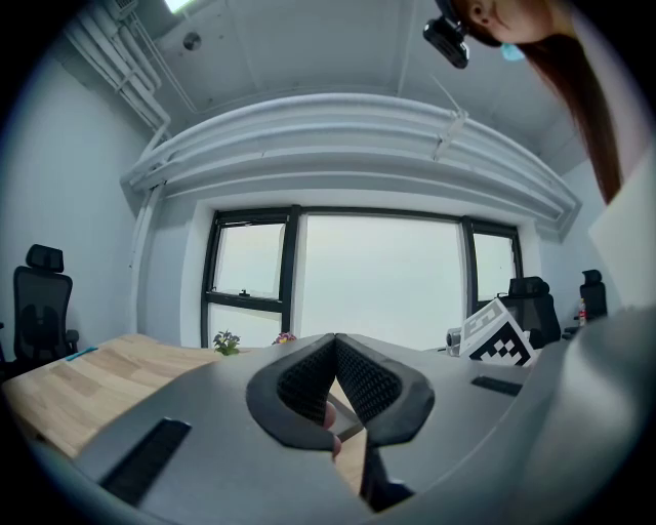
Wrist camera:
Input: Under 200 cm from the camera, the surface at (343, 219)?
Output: Yep.
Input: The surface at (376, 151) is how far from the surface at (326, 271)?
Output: 1014 mm.
